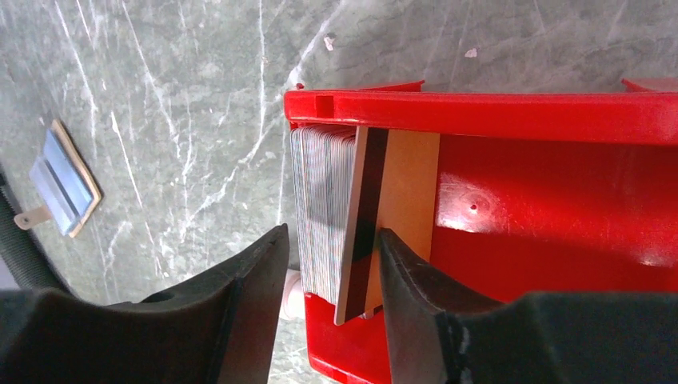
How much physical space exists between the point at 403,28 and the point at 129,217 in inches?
14.10

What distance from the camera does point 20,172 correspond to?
1.738ft

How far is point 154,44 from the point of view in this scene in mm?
268

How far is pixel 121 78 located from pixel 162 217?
0.13 meters

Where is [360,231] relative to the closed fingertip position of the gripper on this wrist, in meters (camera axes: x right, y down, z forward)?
(0.012, -0.002, -0.008)

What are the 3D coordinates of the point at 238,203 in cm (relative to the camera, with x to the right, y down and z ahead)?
(-8.4, 1.0, 27.3)

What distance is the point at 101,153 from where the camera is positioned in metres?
0.37

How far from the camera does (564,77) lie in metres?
0.14

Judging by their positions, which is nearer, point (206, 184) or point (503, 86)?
point (503, 86)

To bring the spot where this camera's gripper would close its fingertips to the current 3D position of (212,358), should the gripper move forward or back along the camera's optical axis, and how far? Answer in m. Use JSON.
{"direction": "back", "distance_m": 0.083}

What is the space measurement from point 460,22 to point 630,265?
12.6cm

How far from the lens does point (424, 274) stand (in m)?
0.09

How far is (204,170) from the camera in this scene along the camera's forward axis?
283mm

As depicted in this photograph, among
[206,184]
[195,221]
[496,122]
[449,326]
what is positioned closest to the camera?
[449,326]

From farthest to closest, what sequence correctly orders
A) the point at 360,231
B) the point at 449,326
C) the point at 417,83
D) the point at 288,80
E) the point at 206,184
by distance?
1. the point at 206,184
2. the point at 288,80
3. the point at 417,83
4. the point at 360,231
5. the point at 449,326

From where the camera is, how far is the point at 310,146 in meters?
0.14

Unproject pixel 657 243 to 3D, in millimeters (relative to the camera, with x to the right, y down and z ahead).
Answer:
(123, 21, 135)

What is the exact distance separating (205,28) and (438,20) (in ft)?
0.53

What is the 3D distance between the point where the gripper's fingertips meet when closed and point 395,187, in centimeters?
3.4

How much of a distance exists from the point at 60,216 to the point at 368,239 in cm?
49.6

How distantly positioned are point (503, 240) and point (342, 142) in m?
0.10

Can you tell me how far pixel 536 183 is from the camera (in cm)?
15.2

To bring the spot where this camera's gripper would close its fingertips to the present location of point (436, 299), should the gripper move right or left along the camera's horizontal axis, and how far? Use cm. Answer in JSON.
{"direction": "right", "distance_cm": 2.5}

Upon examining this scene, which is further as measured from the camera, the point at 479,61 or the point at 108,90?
the point at 108,90

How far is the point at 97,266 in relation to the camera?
479 millimetres

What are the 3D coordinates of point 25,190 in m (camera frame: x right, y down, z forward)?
(-0.507, 0.001, 0.545)

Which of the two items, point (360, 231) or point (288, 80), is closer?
point (360, 231)
